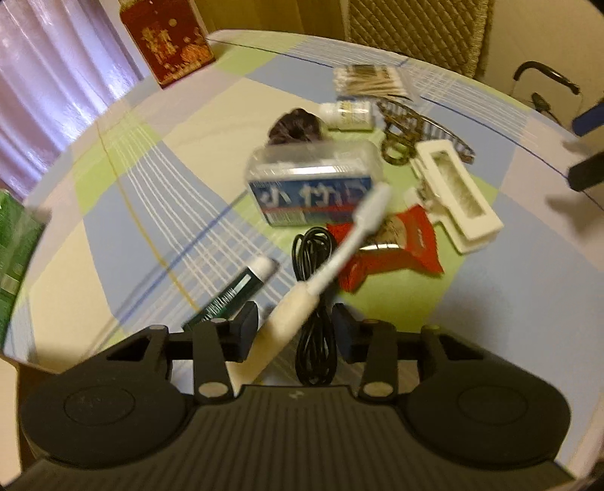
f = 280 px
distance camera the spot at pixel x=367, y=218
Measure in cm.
14.3 centimetres
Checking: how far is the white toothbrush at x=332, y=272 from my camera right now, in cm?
14.4 centimetres
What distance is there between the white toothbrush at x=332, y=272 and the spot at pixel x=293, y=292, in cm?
2.3 centimetres
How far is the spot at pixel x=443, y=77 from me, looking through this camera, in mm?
270 millimetres
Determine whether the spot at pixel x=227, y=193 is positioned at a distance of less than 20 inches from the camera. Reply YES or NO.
YES
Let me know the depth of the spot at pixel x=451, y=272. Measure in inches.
6.5 inches
